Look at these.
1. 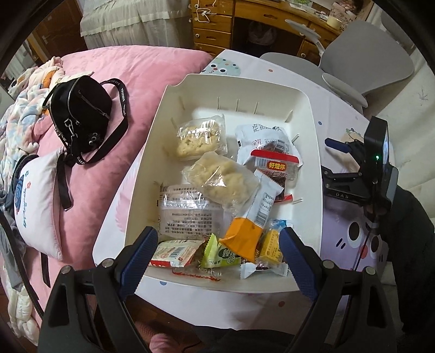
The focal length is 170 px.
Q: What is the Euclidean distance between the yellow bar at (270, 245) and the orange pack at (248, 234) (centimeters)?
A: 3.7 cm
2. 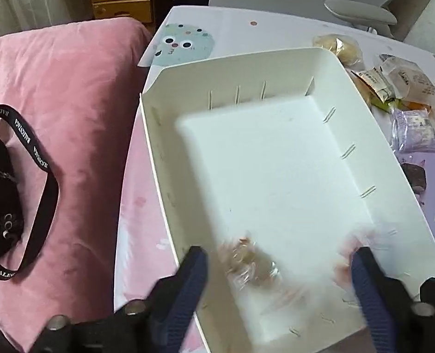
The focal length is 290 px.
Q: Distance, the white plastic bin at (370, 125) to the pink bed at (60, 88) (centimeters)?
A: 60.4 cm
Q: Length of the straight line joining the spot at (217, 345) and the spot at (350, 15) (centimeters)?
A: 61.6 cm
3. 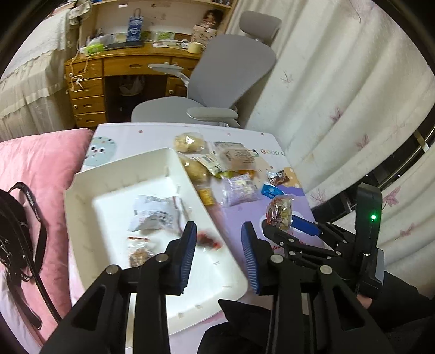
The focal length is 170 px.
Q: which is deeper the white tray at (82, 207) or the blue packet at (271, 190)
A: the blue packet
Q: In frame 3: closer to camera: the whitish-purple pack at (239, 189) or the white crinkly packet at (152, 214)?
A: the white crinkly packet
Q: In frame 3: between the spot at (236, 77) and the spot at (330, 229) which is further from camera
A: the spot at (236, 77)
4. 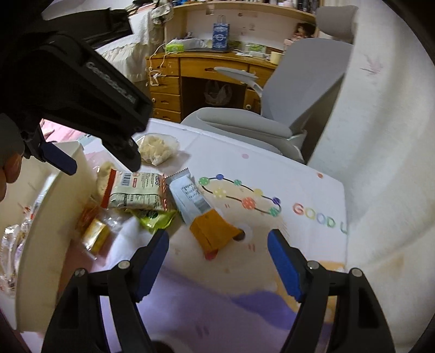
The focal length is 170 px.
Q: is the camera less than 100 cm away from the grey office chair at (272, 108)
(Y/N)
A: Y
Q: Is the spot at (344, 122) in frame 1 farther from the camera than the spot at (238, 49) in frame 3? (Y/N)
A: N
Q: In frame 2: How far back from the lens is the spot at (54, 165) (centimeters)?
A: 47.7 cm
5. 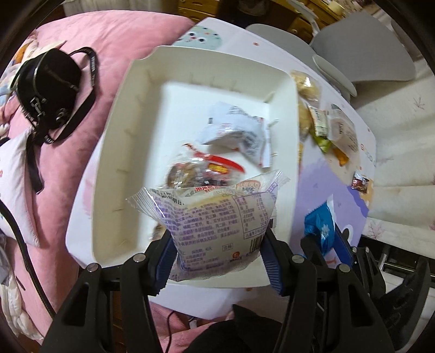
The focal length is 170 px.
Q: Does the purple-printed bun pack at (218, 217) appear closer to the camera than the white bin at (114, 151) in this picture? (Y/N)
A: Y
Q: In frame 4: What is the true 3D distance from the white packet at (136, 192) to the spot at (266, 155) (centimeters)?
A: 23.4 cm
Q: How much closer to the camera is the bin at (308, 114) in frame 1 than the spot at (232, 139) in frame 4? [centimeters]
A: 9.8 cm
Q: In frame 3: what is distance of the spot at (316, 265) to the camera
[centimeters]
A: 12.7 cm
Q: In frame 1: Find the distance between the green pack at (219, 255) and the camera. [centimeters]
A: 19.7 cm
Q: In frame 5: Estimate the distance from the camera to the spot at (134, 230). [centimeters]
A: 23.8 cm
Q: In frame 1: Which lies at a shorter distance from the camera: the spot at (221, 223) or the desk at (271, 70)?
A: the spot at (221, 223)
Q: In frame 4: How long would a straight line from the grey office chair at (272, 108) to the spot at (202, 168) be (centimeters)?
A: 49.5 cm
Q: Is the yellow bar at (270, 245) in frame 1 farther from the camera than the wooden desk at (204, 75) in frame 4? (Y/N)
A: N
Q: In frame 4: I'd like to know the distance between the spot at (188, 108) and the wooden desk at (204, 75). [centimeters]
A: 39.7 cm
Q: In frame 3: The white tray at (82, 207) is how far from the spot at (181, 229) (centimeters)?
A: 22.9 cm
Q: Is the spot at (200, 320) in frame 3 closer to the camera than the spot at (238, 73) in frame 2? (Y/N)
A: Y
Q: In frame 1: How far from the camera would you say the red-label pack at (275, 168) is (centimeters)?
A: 24.1 cm
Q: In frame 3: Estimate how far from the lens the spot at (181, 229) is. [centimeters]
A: 30.2 cm
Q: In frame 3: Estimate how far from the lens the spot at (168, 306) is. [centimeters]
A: 23.9 cm
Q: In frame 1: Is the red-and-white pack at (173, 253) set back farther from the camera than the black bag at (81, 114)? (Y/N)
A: N
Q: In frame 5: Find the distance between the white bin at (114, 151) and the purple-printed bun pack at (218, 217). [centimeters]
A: 17.7 cm
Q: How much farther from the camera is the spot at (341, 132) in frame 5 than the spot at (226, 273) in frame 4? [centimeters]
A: 6.4 cm
